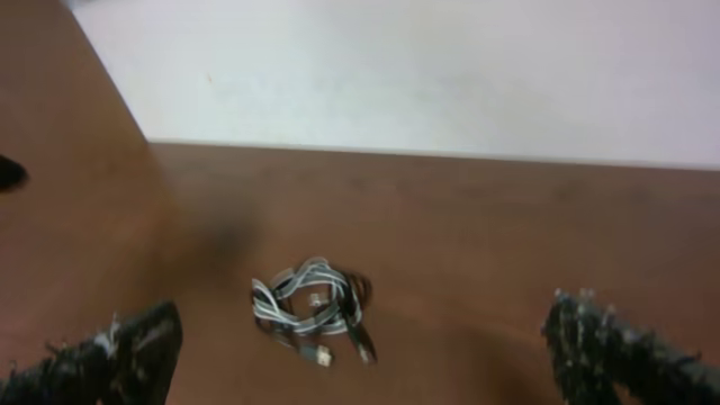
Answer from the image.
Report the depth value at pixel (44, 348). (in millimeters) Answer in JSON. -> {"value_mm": 470}
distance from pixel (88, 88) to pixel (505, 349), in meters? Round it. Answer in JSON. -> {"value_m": 1.06}
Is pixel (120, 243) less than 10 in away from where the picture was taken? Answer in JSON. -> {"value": false}
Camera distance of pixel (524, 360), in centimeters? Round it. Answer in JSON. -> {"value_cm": 34}
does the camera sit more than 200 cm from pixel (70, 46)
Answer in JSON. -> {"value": false}
